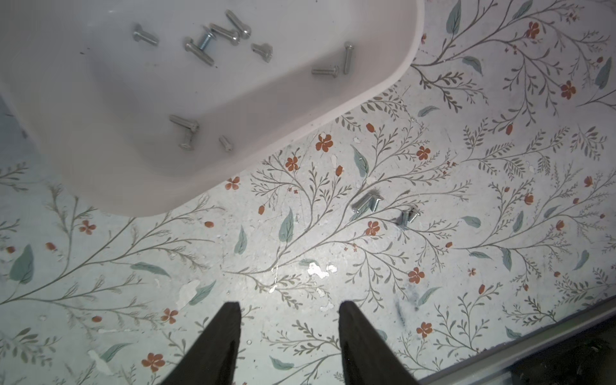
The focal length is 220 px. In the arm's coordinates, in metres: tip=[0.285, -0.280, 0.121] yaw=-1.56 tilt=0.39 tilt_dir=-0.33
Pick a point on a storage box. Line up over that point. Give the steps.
Storage box: pixel (283, 110)
Spot straight below the gripper: (278, 233)
Error right in the image ~ 0.005 m
Error up in the image ~ 0.109 m
Image right, in the arm's axes = (cos(yaw), sin(yaw)) = (cos(-1.56), sin(-1.56)) = (0.011, -1.000)
Image up, in the arm's axes = (-sin(yaw), cos(yaw)) = (1.000, 0.011)
Move = error right * image right + error up * image up = 0.005 * (0.011, -1.000) + 0.109 * (1.000, 0.011) = (0.109, -0.004) m
Goal = tip + move = (0.285, -0.280) + (0.109, -0.004) = (0.394, -0.284) m
Length of the move = sqrt(0.109**2 + (-0.004)**2) = 0.109 m
Lined up before the move (within 0.02 m)? 0.109 >= 0.02, so no
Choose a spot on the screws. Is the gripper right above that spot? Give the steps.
Screws: pixel (202, 55)
Spot straight below the gripper: (278, 233)
Error right in the image ~ -0.061 m
Error up in the image ~ 0.148 m
Image right, in the arm's axes = (cos(yaw), sin(yaw)) = (cos(-1.56), sin(-1.56)) = (0.011, -1.000)
Image up, in the arm's axes = (-sin(yaw), cos(yaw)) = (1.000, 0.011)
Move = error right * image right + error up * image up = -0.061 * (0.011, -1.000) + 0.148 * (1.000, 0.011) = (0.147, 0.063) m
Goal = tip + move = (0.285, -0.280) + (0.147, 0.063) = (0.432, -0.217) m
Length of the move = sqrt(0.147**2 + 0.063**2) = 0.160 m
Lined up (within 0.02 m)? 0.160 >= 0.02, so no
